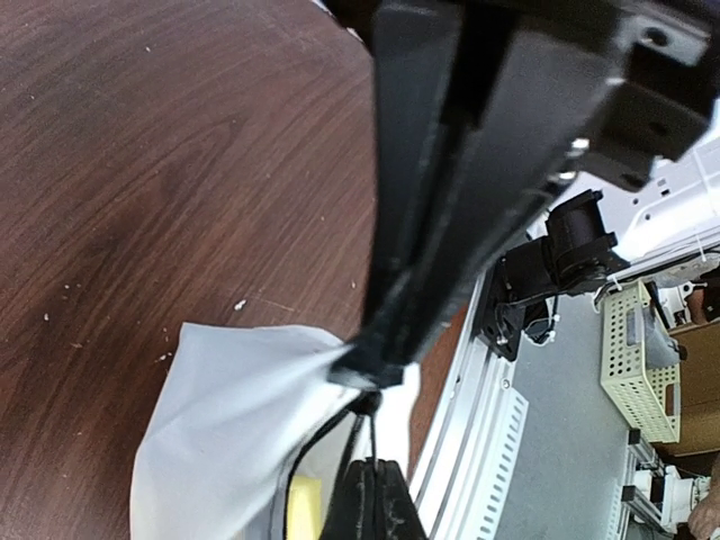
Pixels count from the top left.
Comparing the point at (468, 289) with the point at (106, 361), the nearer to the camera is the point at (468, 289).
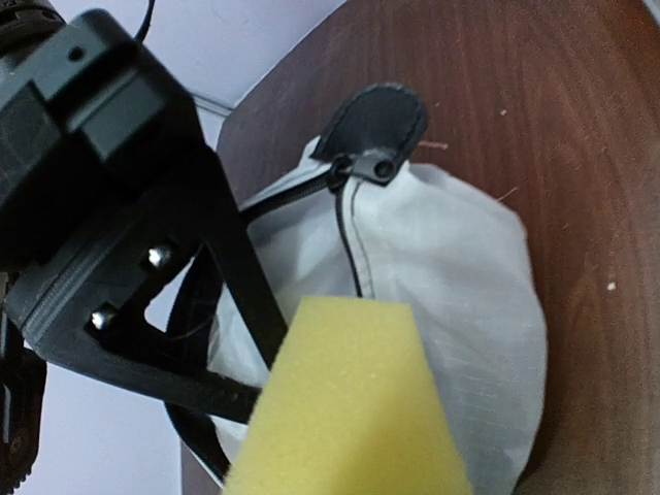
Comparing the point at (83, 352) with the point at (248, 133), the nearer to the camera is the point at (83, 352).
